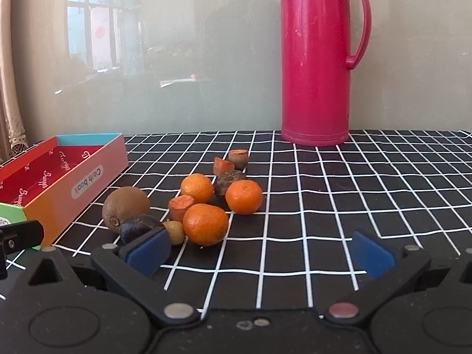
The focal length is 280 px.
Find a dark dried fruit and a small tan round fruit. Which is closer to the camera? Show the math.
Dark dried fruit: pixel (221, 186), depth ≈ 32.4 cm
Small tan round fruit: pixel (175, 232), depth ≈ 24.9 cm
Comparison: 24.9 < 32.4
Closer to the camera: small tan round fruit
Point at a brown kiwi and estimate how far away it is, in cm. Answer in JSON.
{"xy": [127, 201], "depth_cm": 25.8}
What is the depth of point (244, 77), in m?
0.574
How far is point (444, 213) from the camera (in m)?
0.278
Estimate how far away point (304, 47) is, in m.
0.442
